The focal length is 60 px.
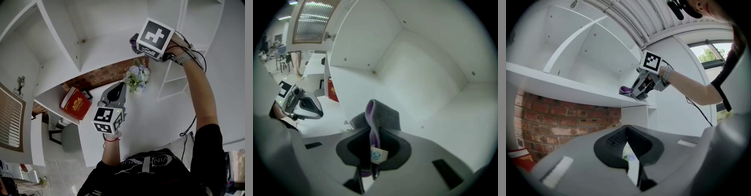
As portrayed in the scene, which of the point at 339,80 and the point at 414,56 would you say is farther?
the point at 414,56

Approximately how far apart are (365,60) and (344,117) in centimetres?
58.1

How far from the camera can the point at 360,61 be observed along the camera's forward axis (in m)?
0.241

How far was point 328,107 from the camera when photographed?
1.697 ft

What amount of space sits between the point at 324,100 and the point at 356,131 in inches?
28.20

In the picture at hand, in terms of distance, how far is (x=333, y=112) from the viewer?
1.701ft

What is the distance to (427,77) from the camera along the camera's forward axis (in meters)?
0.181

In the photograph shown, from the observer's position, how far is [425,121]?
0.204 meters

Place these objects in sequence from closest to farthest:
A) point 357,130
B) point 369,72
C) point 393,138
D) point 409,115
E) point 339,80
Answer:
point 393,138 → point 357,130 → point 339,80 → point 409,115 → point 369,72

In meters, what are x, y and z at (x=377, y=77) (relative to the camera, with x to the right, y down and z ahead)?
(0.005, -0.119, 0.322)

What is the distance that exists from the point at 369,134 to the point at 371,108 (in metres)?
0.050

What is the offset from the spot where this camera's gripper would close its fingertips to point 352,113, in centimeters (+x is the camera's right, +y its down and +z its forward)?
(-4.9, -1.5, 2.2)

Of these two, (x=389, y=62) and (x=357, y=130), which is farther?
(x=389, y=62)

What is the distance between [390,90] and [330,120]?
0.602 m

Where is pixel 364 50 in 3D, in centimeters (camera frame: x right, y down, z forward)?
(-5.0, -20.1, 20.4)

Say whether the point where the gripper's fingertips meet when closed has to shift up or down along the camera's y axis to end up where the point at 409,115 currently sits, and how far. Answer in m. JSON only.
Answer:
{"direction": "down", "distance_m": 0.031}

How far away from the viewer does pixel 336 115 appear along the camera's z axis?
0.524m

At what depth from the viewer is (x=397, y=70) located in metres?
0.257

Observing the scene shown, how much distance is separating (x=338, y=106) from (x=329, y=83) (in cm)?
27.5

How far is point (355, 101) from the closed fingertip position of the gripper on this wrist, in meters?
0.079

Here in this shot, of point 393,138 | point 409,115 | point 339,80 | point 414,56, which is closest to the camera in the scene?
point 393,138

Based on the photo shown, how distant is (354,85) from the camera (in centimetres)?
18.4

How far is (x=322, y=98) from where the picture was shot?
523 millimetres

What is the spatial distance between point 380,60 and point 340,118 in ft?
2.067

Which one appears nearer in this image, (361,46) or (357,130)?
(357,130)

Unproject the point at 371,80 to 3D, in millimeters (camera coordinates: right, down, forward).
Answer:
(-25, -83, 264)

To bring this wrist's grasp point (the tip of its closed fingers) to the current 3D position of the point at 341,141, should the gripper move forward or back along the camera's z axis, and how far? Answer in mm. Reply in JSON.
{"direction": "back", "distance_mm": 60}
